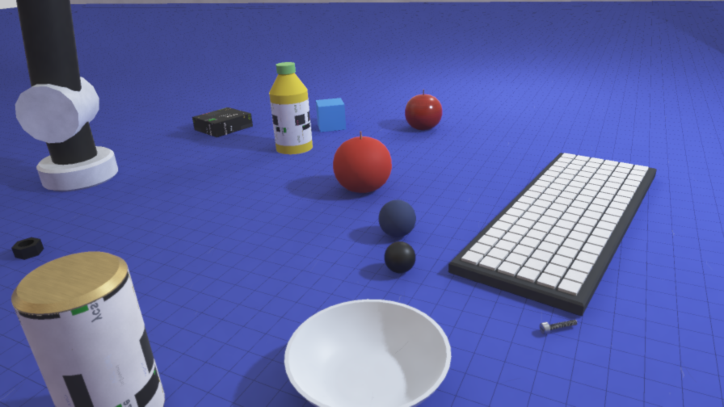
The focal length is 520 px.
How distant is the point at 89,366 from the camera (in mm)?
318

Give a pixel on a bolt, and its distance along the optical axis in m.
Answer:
[549, 327], 0.431 m

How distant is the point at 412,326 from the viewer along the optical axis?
41.9 centimetres

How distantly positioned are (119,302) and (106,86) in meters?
1.263

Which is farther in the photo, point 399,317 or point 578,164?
point 578,164

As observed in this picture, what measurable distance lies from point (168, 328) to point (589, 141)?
0.700 meters

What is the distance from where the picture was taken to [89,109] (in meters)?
0.761

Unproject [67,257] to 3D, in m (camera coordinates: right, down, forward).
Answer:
(-0.197, 0.036, 0.346)

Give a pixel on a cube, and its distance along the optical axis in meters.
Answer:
(330, 115), 0.946 meters

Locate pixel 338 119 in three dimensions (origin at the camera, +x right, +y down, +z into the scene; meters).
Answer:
(-0.044, -0.155, 0.952)

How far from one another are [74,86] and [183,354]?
49.3cm

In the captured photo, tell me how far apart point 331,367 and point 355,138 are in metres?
0.356

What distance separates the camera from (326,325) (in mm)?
423

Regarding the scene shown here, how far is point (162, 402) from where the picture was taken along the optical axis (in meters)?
0.378

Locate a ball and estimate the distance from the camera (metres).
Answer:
[399, 257], 0.509 metres

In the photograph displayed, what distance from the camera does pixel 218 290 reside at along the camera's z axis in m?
0.515

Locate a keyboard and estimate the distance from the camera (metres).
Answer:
(558, 232), 0.554 metres

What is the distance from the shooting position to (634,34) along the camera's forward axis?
1.771 metres

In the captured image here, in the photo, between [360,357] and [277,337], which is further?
[277,337]

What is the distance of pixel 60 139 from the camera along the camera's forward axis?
73.1 cm

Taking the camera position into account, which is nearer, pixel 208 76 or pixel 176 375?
pixel 176 375
